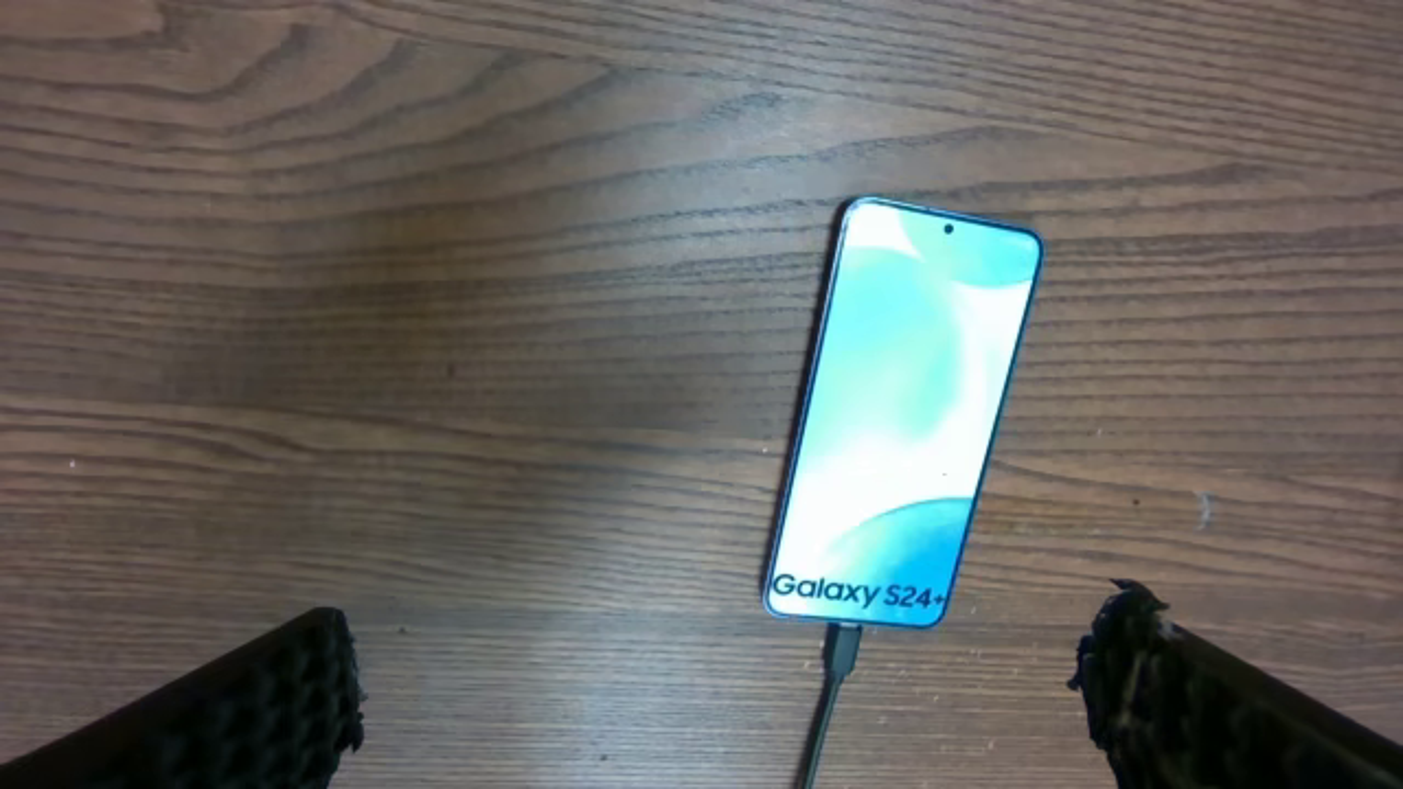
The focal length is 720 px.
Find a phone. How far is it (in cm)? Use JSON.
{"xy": [932, 272], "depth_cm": 24.7}
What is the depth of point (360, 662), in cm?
26.4
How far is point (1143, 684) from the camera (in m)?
0.083
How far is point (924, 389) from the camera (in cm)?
25.7
